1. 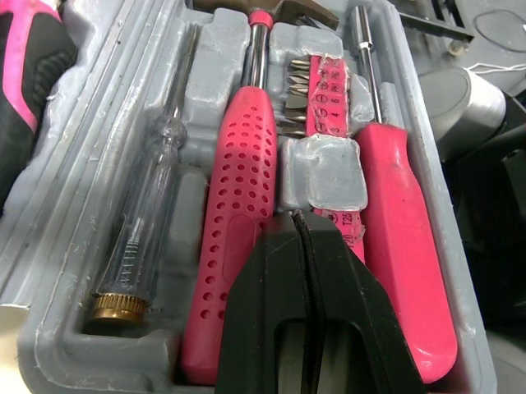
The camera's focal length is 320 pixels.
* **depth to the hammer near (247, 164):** 10cm
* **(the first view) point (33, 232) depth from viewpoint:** 8cm
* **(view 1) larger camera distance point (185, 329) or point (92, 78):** point (92, 78)
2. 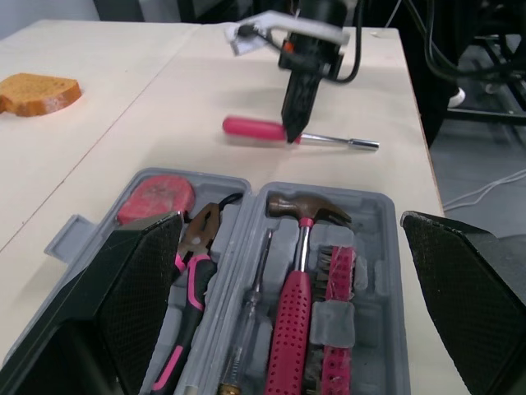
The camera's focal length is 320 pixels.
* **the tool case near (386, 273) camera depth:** 23cm
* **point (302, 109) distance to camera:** 32cm
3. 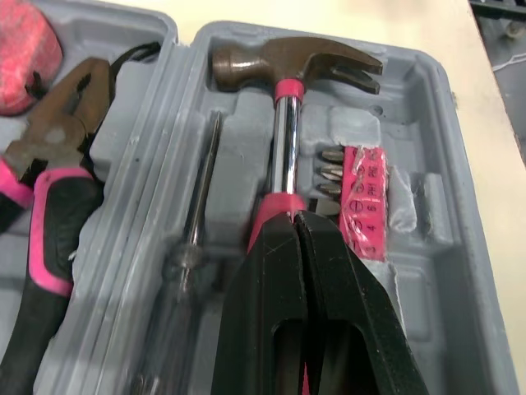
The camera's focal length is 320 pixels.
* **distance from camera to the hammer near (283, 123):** 13cm
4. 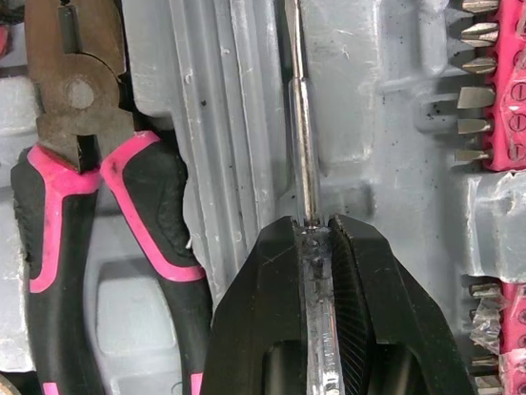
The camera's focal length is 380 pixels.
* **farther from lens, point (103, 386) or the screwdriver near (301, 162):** point (103, 386)
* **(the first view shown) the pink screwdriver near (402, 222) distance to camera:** 10cm
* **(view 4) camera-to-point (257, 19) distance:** 9cm
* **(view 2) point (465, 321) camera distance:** 7cm
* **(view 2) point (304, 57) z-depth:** 29cm
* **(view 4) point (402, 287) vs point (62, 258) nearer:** point (402, 287)
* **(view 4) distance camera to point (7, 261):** 11cm
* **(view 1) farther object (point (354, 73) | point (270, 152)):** point (354, 73)
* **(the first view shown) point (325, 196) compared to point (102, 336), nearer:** point (102, 336)
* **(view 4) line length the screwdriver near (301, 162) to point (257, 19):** 4cm
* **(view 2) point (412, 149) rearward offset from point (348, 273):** 12cm
